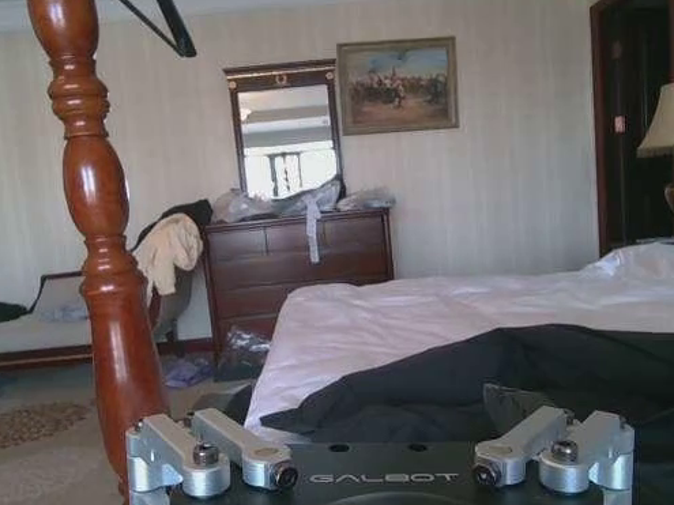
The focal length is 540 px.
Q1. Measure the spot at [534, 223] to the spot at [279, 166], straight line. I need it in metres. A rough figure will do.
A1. 1.9 meters

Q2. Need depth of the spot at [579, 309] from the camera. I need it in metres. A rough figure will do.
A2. 1.2 meters

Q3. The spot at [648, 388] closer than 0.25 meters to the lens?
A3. no

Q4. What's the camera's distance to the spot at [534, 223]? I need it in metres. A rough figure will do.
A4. 3.9 meters

